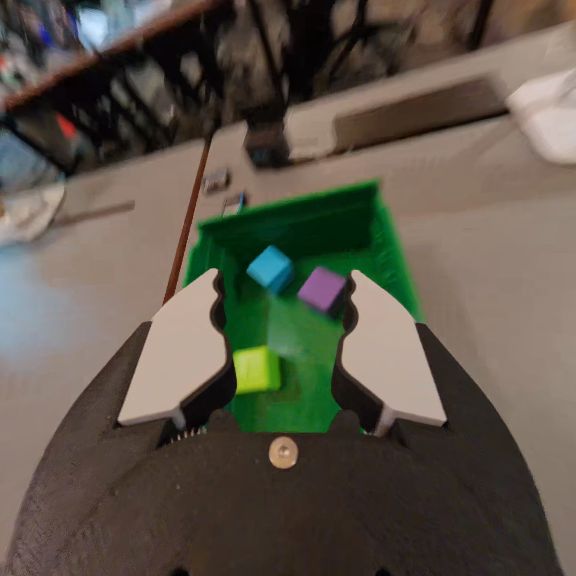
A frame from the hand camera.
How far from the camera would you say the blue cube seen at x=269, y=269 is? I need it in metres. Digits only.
0.299

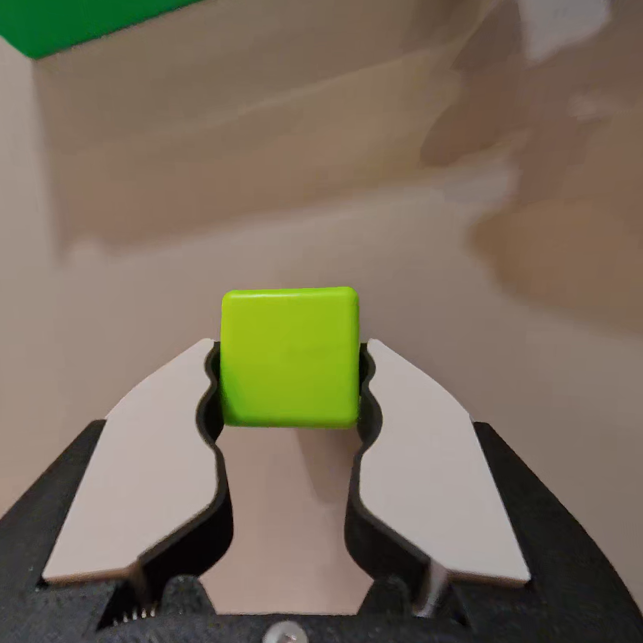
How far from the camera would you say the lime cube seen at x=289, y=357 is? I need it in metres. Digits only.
0.115

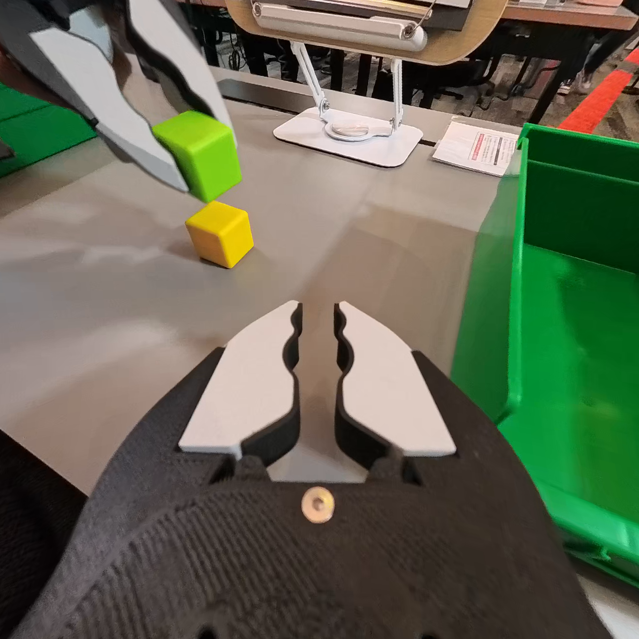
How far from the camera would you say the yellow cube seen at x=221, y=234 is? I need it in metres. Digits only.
0.232

